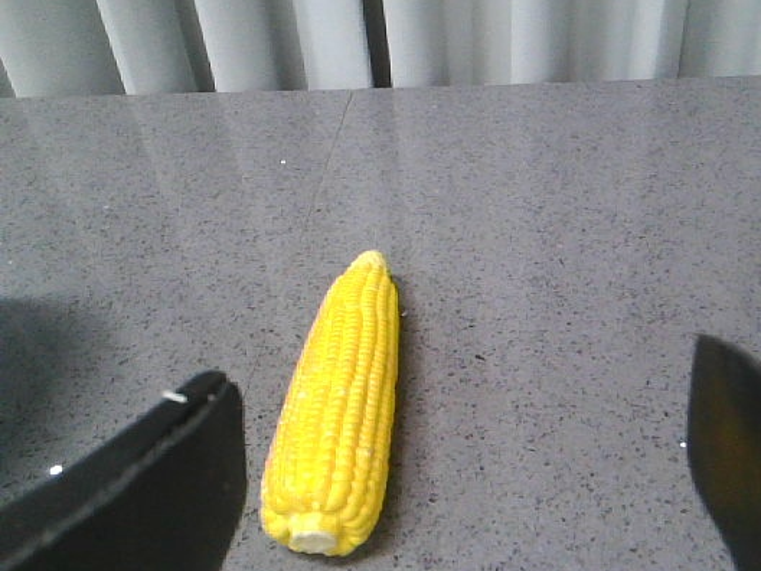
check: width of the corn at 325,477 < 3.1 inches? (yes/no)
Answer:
yes
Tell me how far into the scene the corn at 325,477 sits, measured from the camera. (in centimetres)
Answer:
27.8 centimetres
